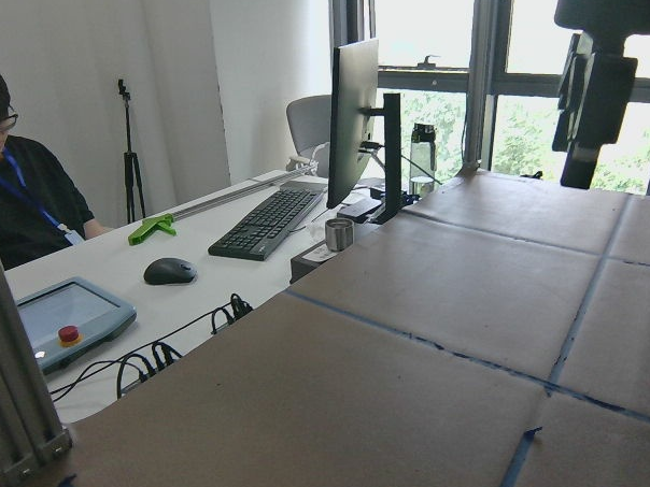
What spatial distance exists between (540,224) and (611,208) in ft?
0.763

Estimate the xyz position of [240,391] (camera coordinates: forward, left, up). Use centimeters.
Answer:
(60.0, 10.1, -17.8)

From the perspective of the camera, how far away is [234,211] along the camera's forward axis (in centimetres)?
150.5

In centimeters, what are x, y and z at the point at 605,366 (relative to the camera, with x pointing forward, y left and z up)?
(63.4, -35.8, -15.7)

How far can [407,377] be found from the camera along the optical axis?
0.619 meters

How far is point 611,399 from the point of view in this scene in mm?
574

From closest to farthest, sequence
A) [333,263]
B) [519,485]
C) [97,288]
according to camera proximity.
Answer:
[519,485] < [333,263] < [97,288]

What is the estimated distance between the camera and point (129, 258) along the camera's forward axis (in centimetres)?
120.6

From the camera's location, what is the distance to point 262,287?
1.045 metres

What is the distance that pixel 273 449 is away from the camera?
51.4cm

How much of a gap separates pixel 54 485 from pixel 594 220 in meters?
1.113

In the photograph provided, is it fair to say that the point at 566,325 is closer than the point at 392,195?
Yes

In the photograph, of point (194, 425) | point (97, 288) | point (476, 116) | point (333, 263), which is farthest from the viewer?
point (476, 116)

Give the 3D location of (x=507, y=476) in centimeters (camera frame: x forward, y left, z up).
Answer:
(47.6, -17.5, -22.4)

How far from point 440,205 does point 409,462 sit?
82.9cm

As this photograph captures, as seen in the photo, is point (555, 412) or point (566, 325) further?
point (566, 325)

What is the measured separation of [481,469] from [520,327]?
0.286 meters

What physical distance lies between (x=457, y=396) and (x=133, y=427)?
1.205 feet

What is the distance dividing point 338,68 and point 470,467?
79.0 cm

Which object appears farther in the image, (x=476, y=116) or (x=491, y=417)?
(x=476, y=116)

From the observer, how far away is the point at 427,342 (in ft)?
2.265

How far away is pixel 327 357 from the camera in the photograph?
0.662 meters

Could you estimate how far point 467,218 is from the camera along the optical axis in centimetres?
114.2
